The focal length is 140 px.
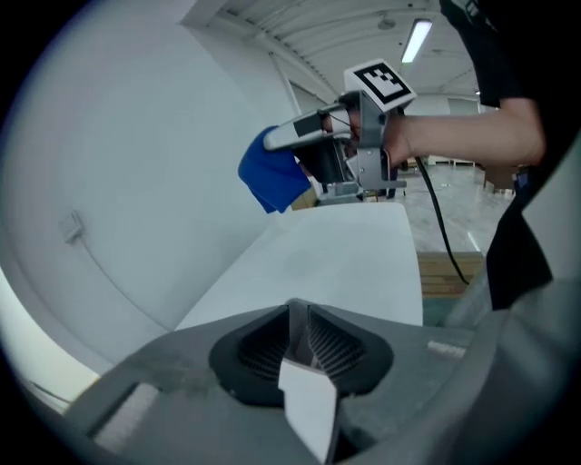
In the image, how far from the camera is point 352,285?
0.289 metres

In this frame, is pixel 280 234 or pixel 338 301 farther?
pixel 280 234

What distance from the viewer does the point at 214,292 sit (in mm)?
469

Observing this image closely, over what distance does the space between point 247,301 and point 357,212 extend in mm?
538

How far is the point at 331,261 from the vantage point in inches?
15.06

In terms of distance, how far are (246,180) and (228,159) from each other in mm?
649

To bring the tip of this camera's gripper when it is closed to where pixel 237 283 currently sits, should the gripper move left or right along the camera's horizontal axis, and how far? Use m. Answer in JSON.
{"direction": "left", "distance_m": 0.215}

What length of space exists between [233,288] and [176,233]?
33.9 centimetres

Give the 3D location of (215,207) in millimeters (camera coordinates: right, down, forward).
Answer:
(-393, -140, 617)

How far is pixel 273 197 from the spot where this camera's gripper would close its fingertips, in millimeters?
140

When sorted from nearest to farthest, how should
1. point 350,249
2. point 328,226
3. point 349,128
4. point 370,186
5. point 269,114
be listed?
1. point 349,128
2. point 370,186
3. point 350,249
4. point 328,226
5. point 269,114

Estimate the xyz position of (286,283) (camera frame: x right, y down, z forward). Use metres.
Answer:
(-0.024, 0.136, 0.373)

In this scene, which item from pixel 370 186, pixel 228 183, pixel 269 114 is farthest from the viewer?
pixel 269 114

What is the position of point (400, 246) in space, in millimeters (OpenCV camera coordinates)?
(285, 29, 316)

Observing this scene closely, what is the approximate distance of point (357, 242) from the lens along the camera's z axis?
402mm

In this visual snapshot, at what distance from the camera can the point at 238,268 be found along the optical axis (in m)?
0.546

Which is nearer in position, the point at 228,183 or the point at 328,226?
the point at 328,226

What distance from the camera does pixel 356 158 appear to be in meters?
0.155

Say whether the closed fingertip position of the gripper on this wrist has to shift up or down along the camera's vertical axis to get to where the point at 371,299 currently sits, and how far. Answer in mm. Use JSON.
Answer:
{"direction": "down", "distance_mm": 76}

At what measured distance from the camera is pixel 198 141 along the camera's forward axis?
0.502 m

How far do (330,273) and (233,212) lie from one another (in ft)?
1.976

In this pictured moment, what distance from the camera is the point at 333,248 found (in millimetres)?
425

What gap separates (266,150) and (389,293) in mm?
339

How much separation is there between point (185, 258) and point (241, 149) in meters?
0.680

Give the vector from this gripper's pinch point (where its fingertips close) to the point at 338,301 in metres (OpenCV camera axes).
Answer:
(0.085, 0.088, 0.162)

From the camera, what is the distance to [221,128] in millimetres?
592

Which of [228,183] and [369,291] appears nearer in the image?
[369,291]
